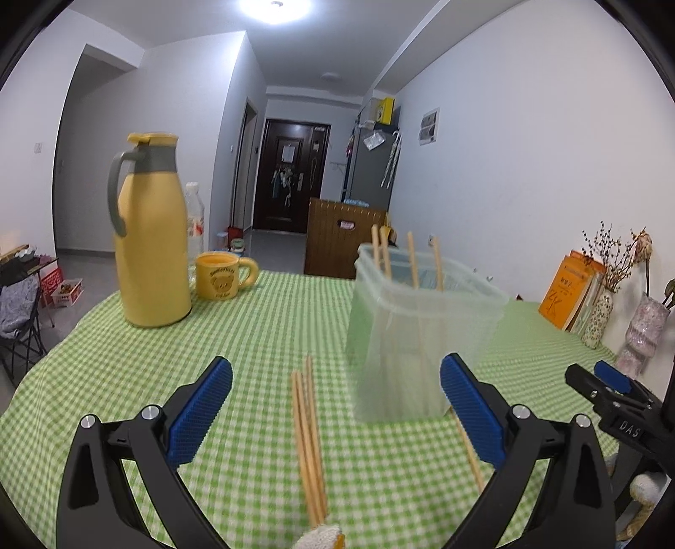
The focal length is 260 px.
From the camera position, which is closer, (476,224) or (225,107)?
(476,224)

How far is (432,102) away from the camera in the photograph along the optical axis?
6.187ft

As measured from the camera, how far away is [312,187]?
4494 millimetres

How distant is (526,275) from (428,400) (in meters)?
1.076

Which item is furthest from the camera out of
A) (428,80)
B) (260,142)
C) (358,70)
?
(260,142)

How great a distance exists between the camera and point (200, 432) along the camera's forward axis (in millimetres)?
75

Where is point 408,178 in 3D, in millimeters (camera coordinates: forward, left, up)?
(2495, -773, 1118)

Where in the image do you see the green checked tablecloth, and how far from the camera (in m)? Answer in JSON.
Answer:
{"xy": [270, 338], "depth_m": 0.411}

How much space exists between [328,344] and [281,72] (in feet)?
13.746

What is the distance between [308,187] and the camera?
4492mm

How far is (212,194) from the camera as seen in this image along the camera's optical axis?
7.717 feet

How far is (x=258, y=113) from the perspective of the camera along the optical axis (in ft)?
11.126

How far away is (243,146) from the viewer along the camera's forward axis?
3.277 m

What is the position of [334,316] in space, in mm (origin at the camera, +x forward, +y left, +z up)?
(519, 1, -62)

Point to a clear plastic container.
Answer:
(422, 334)

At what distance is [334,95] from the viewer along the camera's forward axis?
11.981 feet

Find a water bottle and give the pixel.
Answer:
(195,220)

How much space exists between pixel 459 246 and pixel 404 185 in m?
1.325

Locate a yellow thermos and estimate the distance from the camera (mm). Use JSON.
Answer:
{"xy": [148, 237], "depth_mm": 310}

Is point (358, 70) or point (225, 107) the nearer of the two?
point (225, 107)

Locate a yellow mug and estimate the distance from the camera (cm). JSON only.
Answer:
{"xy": [224, 277], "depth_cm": 48.2}

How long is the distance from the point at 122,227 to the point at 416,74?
10.782ft
